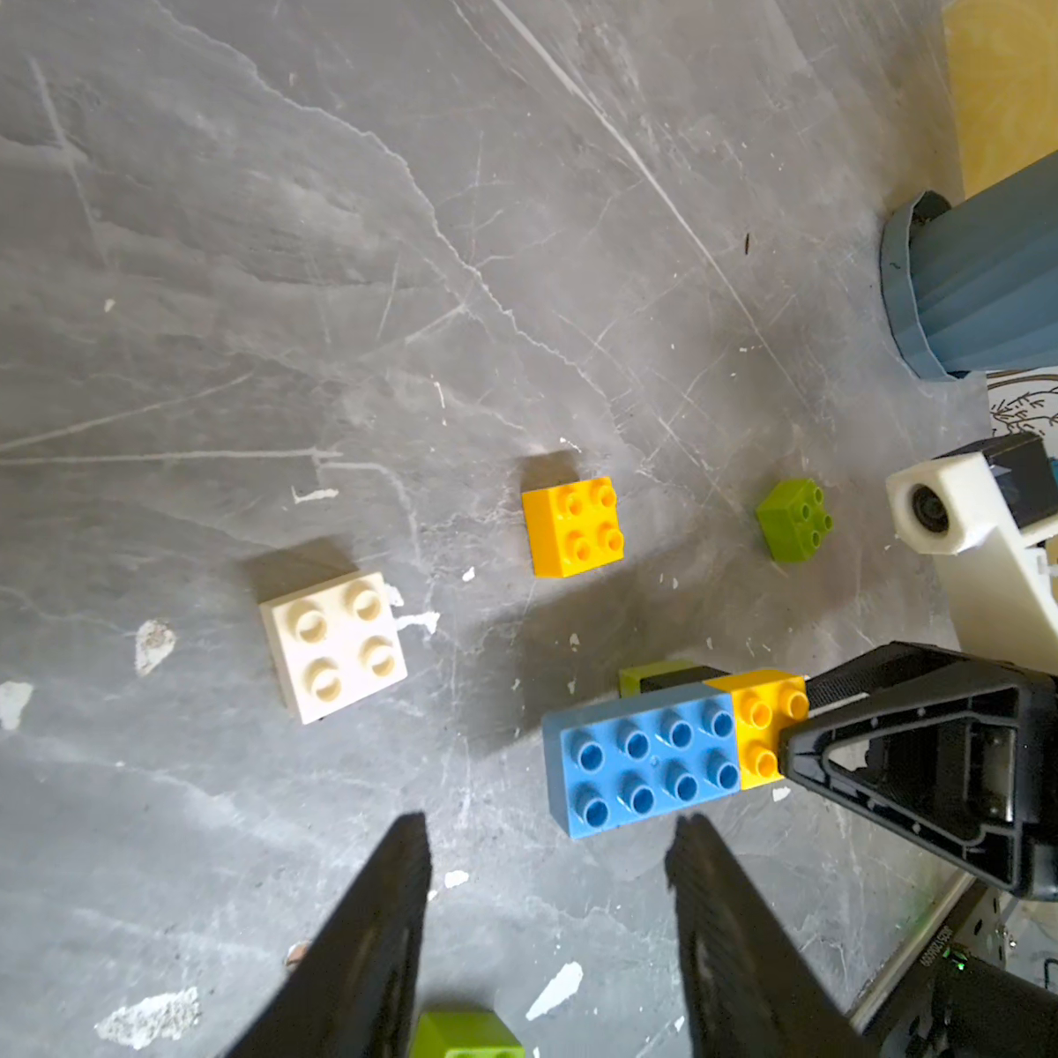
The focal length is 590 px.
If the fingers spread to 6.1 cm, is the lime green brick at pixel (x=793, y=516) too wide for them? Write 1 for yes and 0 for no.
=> 0
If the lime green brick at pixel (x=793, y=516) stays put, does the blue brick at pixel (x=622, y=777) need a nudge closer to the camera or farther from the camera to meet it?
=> farther
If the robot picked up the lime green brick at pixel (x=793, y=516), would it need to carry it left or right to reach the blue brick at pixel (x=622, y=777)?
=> left
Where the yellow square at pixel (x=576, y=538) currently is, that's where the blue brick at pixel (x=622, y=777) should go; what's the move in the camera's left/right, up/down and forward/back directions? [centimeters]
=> 1.2 cm to the left, 6.8 cm up and 3.3 cm forward
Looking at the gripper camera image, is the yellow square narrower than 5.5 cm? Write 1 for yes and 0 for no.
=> 1
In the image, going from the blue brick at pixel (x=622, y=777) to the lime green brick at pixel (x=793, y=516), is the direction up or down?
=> up
